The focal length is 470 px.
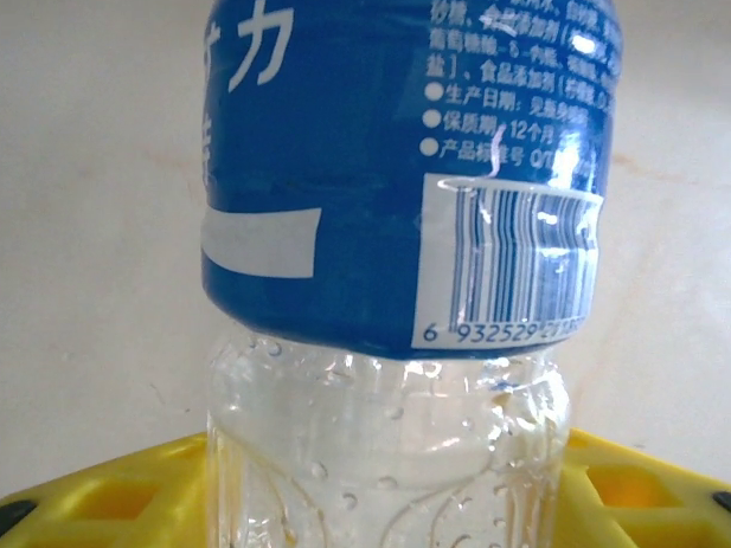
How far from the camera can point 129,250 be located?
132mm

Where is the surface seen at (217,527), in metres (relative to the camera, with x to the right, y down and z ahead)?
(-0.024, 0.042, 0.076)

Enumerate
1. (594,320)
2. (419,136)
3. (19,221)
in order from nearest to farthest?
(419,136)
(19,221)
(594,320)

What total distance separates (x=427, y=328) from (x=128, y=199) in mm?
105

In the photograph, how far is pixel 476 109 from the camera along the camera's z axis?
6.4 centimetres

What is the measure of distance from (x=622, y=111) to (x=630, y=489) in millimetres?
131

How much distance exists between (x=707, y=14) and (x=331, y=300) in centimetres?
18.1

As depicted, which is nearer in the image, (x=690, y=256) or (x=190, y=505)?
(x=190, y=505)

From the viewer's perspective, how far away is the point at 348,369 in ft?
0.223

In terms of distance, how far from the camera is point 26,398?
0.129 meters

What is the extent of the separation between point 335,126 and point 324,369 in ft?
0.114

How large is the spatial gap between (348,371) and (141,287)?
0.297 feet

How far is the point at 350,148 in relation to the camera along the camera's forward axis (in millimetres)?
63

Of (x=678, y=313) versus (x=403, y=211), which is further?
(x=678, y=313)

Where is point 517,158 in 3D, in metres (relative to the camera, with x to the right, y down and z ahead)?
(0.021, -0.016, 0.066)

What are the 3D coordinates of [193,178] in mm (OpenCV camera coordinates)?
(-50, -28, 134)

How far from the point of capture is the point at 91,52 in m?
0.129

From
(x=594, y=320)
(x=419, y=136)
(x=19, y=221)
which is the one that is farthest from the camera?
(x=594, y=320)

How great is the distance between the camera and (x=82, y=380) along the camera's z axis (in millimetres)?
131

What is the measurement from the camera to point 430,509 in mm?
64

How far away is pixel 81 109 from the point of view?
0.422ft

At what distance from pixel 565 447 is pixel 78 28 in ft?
0.517

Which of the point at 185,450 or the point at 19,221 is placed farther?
the point at 19,221
